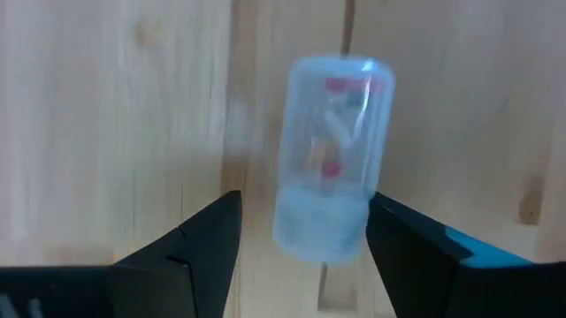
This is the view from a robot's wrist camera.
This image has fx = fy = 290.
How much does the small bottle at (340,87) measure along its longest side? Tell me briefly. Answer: The overall length of the small bottle at (340,87) works out to 7.8 cm.
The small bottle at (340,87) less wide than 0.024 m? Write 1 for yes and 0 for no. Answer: 0
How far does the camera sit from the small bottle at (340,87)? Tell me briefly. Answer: In camera coordinates, the small bottle at (340,87) has a depth of 10.5 cm.
